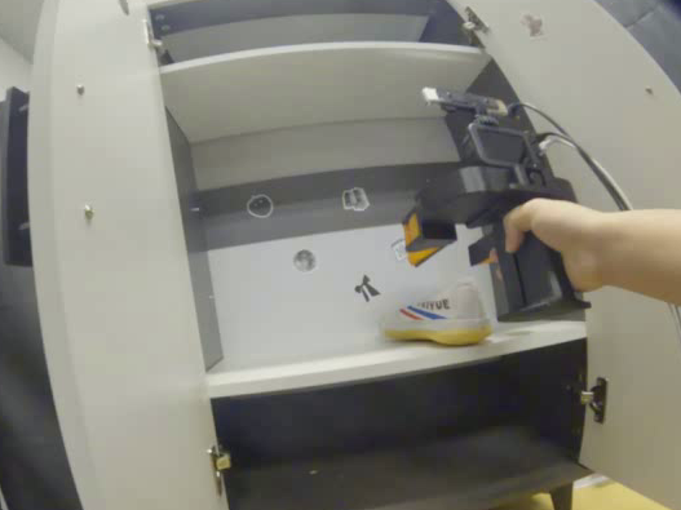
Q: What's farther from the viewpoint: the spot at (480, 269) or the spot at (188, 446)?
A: The spot at (480, 269)
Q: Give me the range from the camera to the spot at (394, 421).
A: Approx. 623 millimetres
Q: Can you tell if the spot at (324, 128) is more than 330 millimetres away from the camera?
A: Yes
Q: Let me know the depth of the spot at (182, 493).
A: Approx. 252 millimetres
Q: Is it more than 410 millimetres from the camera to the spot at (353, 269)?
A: Yes
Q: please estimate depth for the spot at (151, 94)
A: Approx. 416 millimetres
